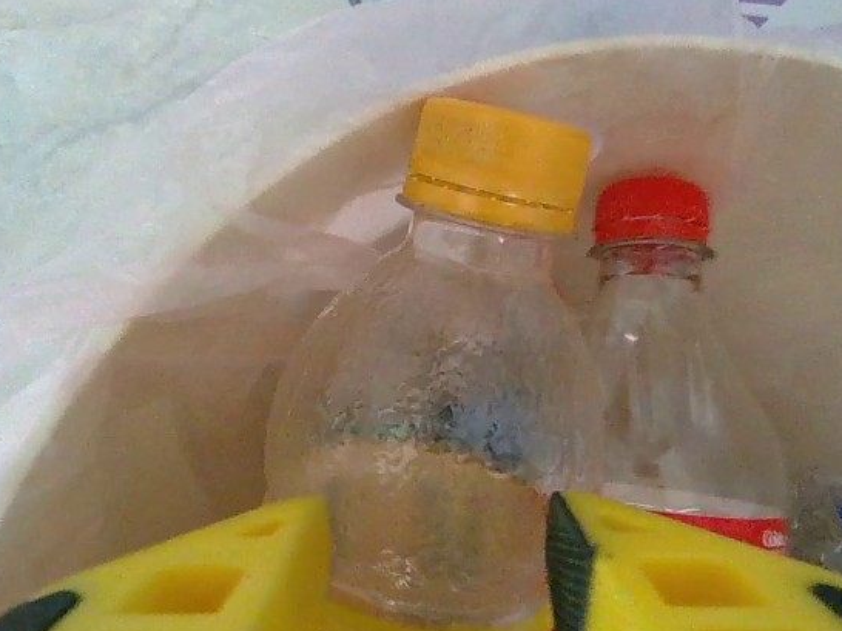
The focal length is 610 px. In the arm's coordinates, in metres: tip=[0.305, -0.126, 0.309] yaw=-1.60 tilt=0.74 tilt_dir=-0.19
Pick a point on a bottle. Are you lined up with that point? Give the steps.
Bottle: pixel (434, 403)
Going straight down, the gripper lands at: (438, 525)
Gap right in the picture ≈ -0.001 m
Gap up in the picture ≈ 0.019 m
Picture right, in the arm's axes = (cos(yaw), sin(yaw)) = (cos(-1.60), sin(-1.60)) = (-0.029, -1.000)
Picture up, in the arm's axes = (-sin(yaw), cos(yaw)) = (1.000, -0.029)
Move = gap right × picture right + gap up × picture up = -0.001 × (-0.029, -1.000) + 0.019 × (1.000, -0.029) = (0.019, 0.000) m
Goal = tip + move = (0.305, -0.126) + (0.019, 0.000) = (0.324, -0.126) m
Length of the move = √(0.019² + 0.000²) = 0.019 m
Lined up (within 0.02 m)? 0.019 < 0.02, so yes
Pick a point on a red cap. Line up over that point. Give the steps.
Red cap: pixel (657, 205)
Going straight down, the gripper lands at: (438, 525)
Gap right in the picture ≈ 0.062 m
Gap up in the picture ≈ 0.072 m
Picture right, in the arm's axes = (cos(yaw), sin(yaw)) = (cos(-1.60), sin(-1.60)) = (-0.029, -1.000)
Picture up, in the arm's axes = (-sin(yaw), cos(yaw)) = (1.000, -0.029)
Move = gap right × picture right + gap up × picture up = 0.062 × (-0.029, -1.000) + 0.072 × (1.000, -0.029) = (0.070, -0.064) m
Goal = tip + move = (0.305, -0.126) + (0.070, -0.064) = (0.375, -0.190) m
Length of the move = √(0.070² + (-0.064)²) = 0.095 m
Lined up already (within 0.02 m)? 0.095 ≥ 0.02, so no
